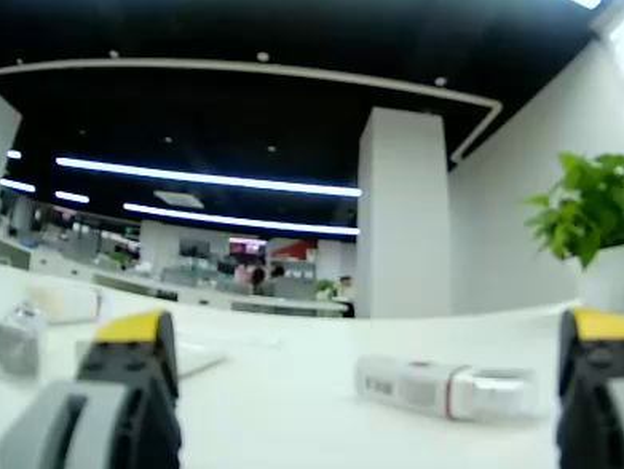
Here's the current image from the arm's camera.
For pixel (x=155, y=212) and pixel (x=570, y=270), whose distance to the camera is larger? Answer in a sentence.
In this photo, of pixel (x=155, y=212) and pixel (x=570, y=270), the more distant one is pixel (x=155, y=212).

How far from the camera would you say pixel (x=126, y=166) is? Answer in a sentence.
Measured from the camera, pixel (x=126, y=166) is 4.44 metres away.

Quick one: pixel (x=209, y=139) nearer the lens than pixel (x=286, y=177)?
Yes.

